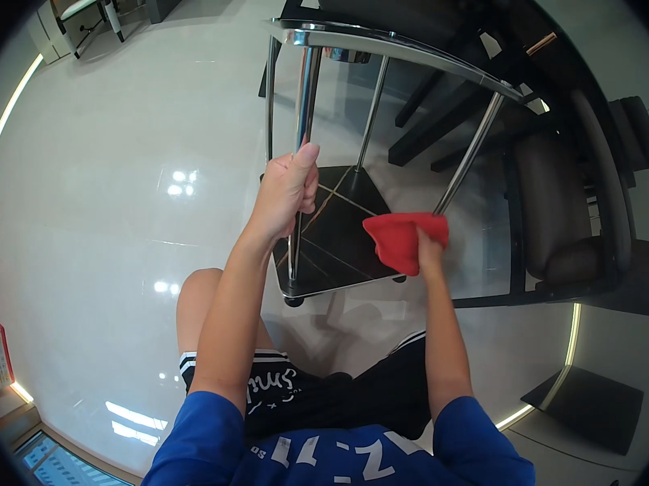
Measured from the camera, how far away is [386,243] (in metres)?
0.512

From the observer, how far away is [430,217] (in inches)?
17.47

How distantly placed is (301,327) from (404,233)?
0.427m

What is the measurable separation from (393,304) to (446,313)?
0.384 metres

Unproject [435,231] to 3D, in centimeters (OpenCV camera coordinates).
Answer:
(20.8, -2.2, 43.4)

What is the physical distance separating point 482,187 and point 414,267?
2.672 ft

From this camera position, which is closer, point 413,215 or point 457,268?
point 413,215

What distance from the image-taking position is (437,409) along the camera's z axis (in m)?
0.314

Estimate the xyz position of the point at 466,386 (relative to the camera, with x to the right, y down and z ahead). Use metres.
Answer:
(0.243, 0.247, 0.323)

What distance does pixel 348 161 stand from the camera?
2.756 feet

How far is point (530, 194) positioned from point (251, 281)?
662 millimetres

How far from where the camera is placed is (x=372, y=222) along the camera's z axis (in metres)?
0.531

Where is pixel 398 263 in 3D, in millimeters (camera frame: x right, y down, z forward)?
(157, 44, 511)

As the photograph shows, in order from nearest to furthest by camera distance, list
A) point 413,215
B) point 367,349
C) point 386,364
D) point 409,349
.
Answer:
1. point 413,215
2. point 386,364
3. point 409,349
4. point 367,349

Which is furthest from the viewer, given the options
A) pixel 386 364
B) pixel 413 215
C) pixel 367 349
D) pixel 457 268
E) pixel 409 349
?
pixel 457 268

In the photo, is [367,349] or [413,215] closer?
[413,215]

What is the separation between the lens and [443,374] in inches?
13.66

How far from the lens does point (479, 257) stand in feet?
3.071

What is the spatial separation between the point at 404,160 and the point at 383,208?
300 millimetres

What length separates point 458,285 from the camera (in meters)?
0.875

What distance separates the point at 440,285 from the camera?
0.439 metres

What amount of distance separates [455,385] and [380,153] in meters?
0.805
